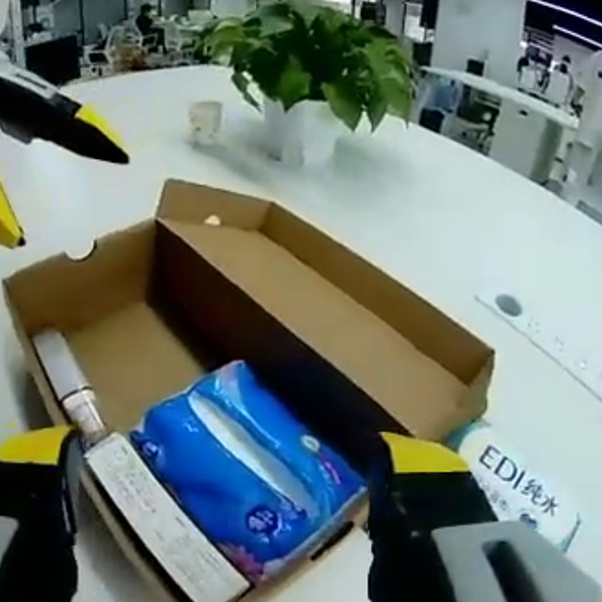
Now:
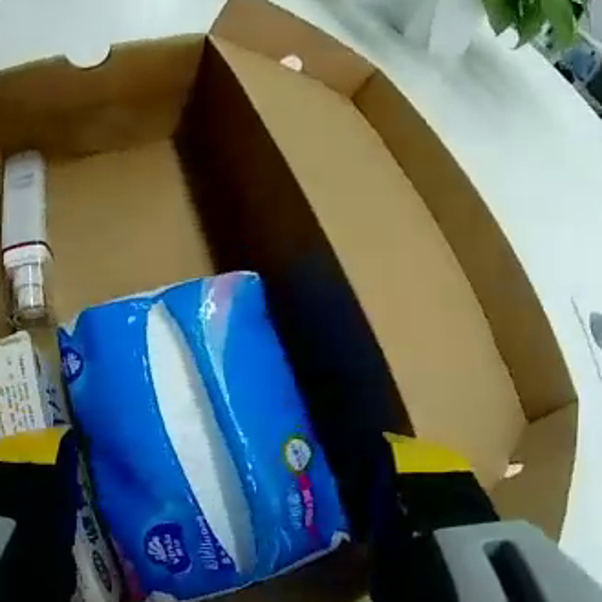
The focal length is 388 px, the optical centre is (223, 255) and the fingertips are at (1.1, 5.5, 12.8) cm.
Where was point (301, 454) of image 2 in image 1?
[313, 443]
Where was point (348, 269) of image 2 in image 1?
[304, 339]
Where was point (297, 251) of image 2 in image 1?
[263, 339]
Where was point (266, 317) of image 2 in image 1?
[258, 382]
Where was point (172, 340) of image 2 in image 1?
[211, 409]
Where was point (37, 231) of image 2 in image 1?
[79, 381]
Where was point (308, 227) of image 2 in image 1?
[267, 323]
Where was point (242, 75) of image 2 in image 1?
[191, 241]
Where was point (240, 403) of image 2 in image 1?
[266, 427]
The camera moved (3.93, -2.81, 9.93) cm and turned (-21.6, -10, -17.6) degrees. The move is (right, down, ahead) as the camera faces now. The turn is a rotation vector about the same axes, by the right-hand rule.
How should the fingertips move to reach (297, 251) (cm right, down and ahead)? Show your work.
Match in image 1: (263, 339)
Lens distortion: small
Without the rotation = (263, 339) rotated by (21.6, 10, 17.6) degrees = (327, 212)
Shift in y = 212 − 251 = -39 px
Pixels from centre = 212 − 255 = -43 px
Depth = (focal length × move down − pixels from centre × move ahead) ÷ shift = (388 × (-2.81) − (-43) × 9.93) ÷ (-39) = (-1090.28 − (-426.99)) ÷ (-39) = -663.29 ÷ (-39) = 17.0 cm
Right of the camera = (x − centre x) × depth ÷ focal length = (297 − 223) × 17.0 ÷ 388 = 3.2 cm
Down from the camera = (y − centre y) × depth ÷ focal length = (251 − 255) × 17.0 ÷ 388 = -0.2 cm
From the fingertips = (right, down, depth) − fingertips = (3.2, -0.2, 17.0) − (1.1, 5.5, 12.8) = (2.1, -5.7, 4.2) cm
Between the fingers? no
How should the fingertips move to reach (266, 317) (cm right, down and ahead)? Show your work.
Match in image 1: (258, 382)
Lens distortion: too large to triangulate
Depth ≈ 17.2 cm
Right of the camera = (x − centre x) × depth ÷ focal length = (266 − 223) × 17.2 ÷ 388 = 1.9 cm
Down from the camera = (y − centre y) × depth ÷ focal length = (317 − 255) × 17.2 ÷ 388 = 2.7 cm
From the fingertips = (right, down, depth) − fingertips = (1.9, 2.7, 17.2) − (1.1, 5.5, 12.8) = (0.8, -2.8, 4.4) cm
Between the fingers? no
